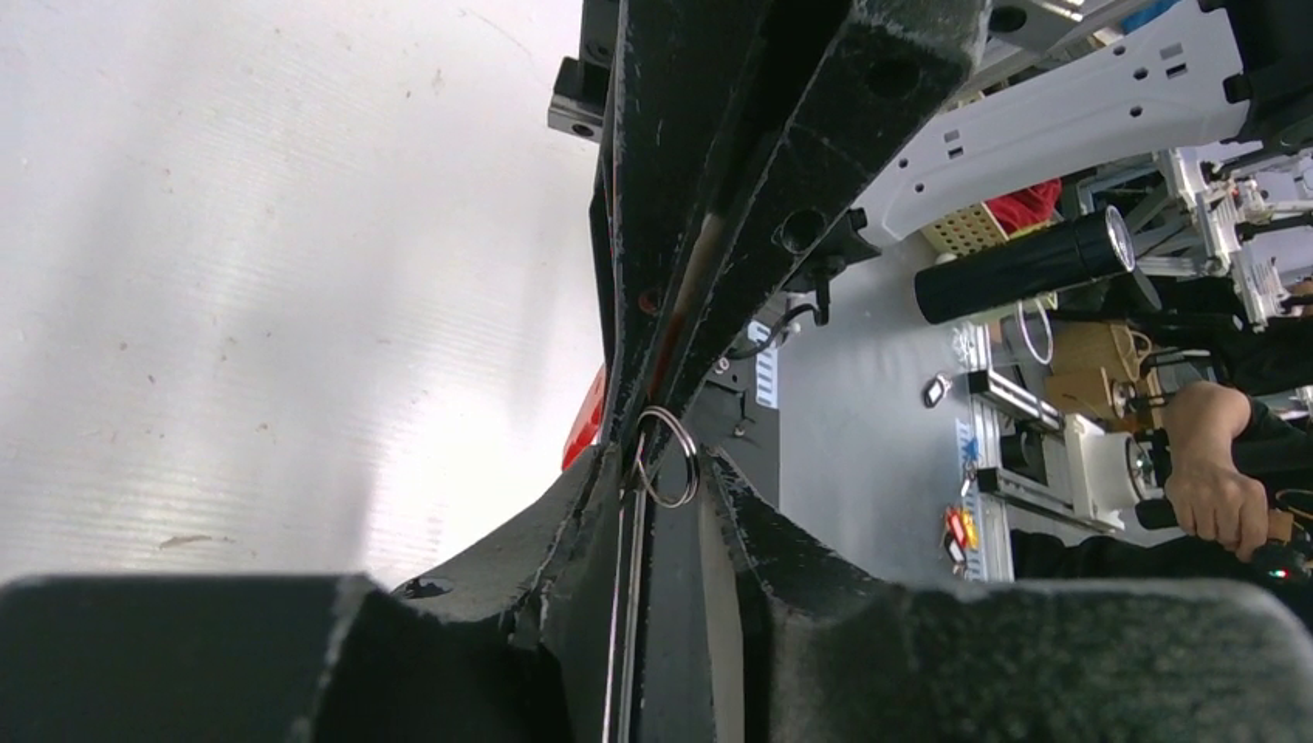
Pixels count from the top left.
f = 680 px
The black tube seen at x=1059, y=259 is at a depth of 679 millimeters.
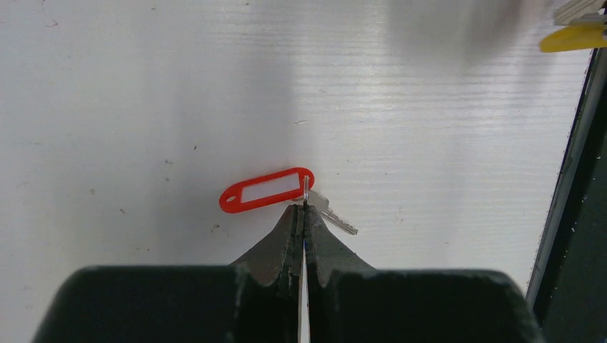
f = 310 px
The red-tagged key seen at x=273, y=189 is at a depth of 168 millimeters.
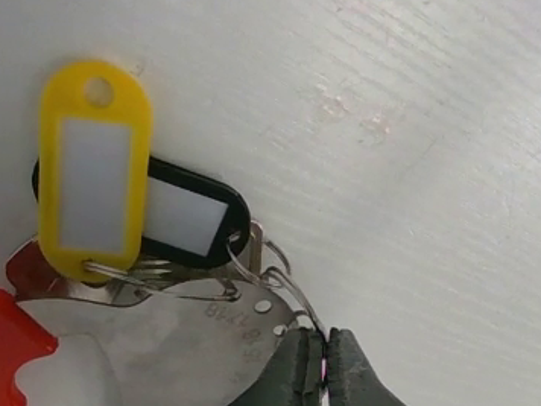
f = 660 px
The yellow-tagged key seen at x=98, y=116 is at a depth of 134 millimeters.
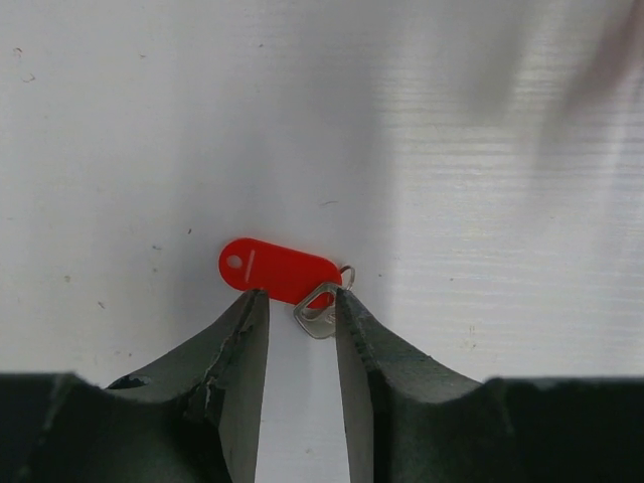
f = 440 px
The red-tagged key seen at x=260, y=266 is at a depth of 172 millimeters.
